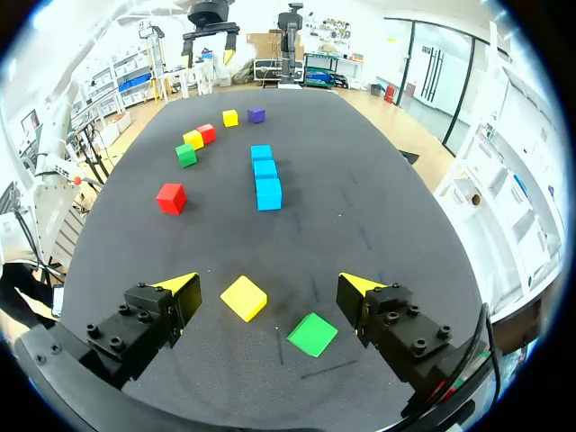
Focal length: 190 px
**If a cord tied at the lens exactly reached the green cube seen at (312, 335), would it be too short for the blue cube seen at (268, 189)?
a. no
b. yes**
b. yes

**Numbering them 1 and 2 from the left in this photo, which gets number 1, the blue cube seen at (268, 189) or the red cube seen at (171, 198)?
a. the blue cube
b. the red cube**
b. the red cube

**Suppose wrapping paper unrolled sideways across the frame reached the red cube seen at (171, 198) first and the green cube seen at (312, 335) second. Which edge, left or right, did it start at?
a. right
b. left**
b. left

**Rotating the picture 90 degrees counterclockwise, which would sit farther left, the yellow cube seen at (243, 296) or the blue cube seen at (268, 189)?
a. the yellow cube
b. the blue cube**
b. the blue cube

